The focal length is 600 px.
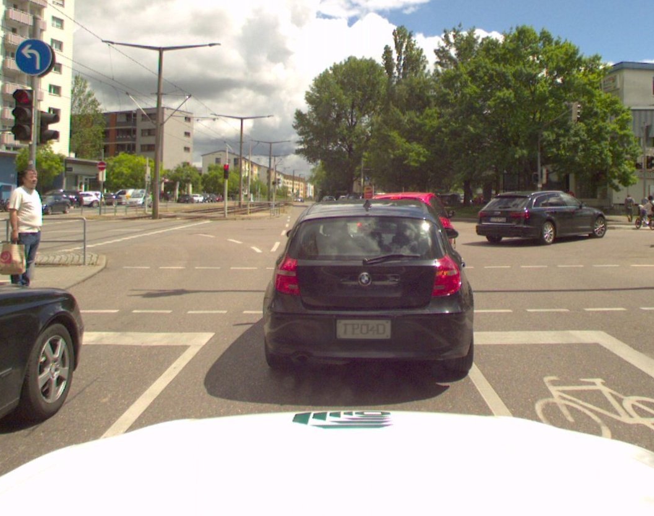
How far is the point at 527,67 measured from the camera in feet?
132

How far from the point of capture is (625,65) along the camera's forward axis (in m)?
40.1

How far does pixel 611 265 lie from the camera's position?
1131 cm

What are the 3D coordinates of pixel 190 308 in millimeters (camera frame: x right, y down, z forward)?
(-1730, 614, 7782)

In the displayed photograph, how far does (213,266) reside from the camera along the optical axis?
39.3 feet

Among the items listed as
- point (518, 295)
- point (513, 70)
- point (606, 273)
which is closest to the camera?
point (518, 295)

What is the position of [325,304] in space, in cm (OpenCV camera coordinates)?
(-1, 32, 448)

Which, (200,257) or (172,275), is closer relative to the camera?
(172,275)

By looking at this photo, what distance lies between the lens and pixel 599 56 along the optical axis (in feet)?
117

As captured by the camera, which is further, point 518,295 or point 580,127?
point 580,127

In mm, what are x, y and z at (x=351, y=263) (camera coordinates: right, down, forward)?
(180, 28, 4474)

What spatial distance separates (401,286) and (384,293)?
0.17 meters

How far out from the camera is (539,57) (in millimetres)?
36375

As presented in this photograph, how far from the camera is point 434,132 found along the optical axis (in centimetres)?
4461

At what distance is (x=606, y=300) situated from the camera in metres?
7.96

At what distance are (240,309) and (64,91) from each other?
75003mm

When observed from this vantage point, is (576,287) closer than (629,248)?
Yes

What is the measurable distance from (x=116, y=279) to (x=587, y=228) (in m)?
13.1

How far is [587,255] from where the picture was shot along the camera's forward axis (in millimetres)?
13266

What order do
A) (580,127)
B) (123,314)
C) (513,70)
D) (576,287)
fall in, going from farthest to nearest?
(513,70), (580,127), (576,287), (123,314)

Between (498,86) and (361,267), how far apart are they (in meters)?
39.7

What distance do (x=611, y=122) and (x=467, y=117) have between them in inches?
342

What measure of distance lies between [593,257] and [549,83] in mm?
27096
